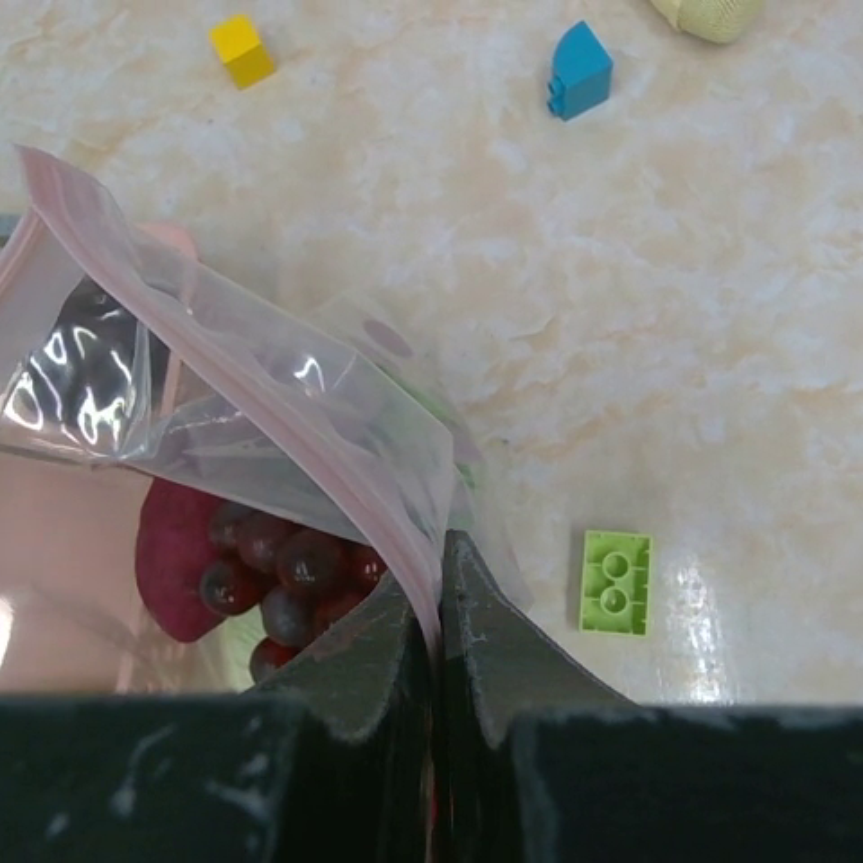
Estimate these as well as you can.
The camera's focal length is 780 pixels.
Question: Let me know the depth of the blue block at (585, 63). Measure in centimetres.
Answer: The camera is 40.8 centimetres from the blue block at (585, 63).

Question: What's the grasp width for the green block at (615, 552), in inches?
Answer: It's about 1.2 inches across.

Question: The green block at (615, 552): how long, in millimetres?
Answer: I'd put the green block at (615, 552) at 48 millimetres.

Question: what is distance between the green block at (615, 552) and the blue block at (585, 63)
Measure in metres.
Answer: Best guess: 0.255 metres.

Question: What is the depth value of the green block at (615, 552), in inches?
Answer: 14.5 inches from the camera.

